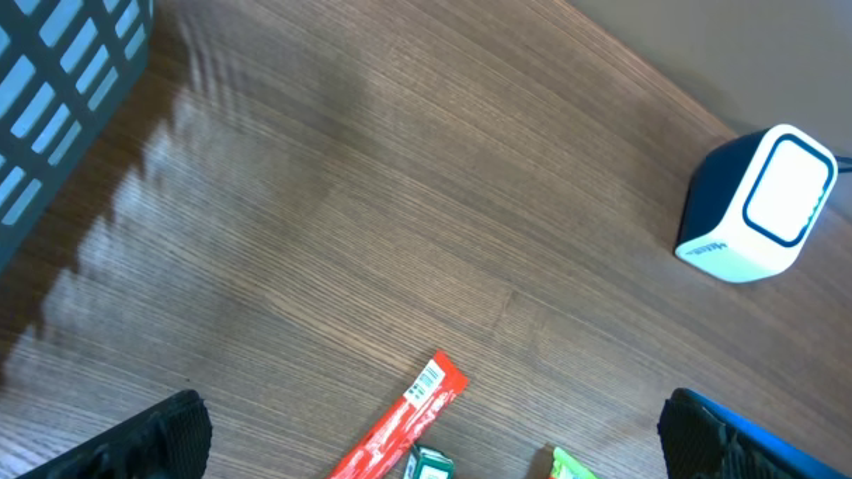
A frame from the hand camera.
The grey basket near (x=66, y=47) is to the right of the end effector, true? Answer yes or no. No.
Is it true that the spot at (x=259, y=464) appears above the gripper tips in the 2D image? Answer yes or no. No.
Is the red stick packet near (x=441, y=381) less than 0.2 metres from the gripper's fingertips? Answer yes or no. No.
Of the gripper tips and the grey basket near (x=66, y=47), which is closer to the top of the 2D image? The grey basket near (x=66, y=47) is closer to the top edge than the gripper tips.
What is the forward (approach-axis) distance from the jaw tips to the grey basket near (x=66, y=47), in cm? In the pointing direction, the distance still to close between the jaws and the grey basket near (x=66, y=47) is 14.9 centimetres.
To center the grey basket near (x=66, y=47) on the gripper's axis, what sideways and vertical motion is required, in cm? Aligning the claw with the grey basket near (x=66, y=47) in the gripper's frame takes 16.4 centimetres left and 6.7 centimetres up.
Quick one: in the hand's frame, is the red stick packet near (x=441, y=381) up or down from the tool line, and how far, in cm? For the arm to point straight at the red stick packet near (x=441, y=381), its up/down shift in the gripper's own frame is 15.8 centimetres down.
